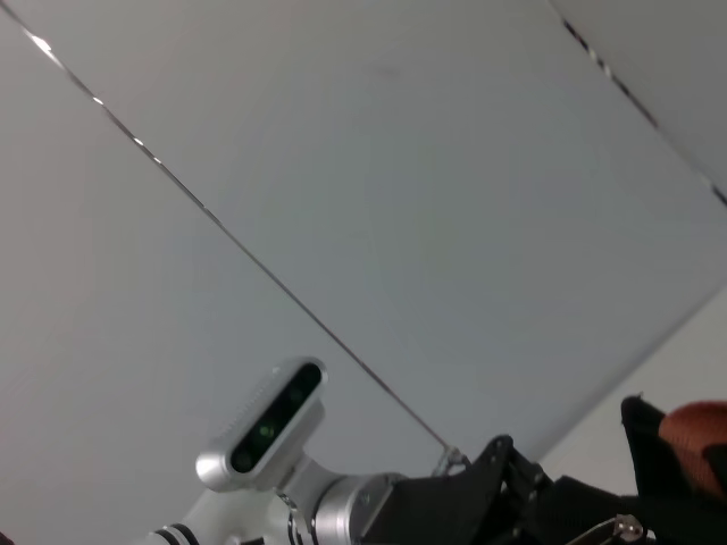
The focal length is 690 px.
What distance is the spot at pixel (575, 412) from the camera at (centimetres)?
76.1 centimeters.
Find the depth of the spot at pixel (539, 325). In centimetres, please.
75.1 centimeters.
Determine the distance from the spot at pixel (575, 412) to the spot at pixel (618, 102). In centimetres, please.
33.7 centimeters.
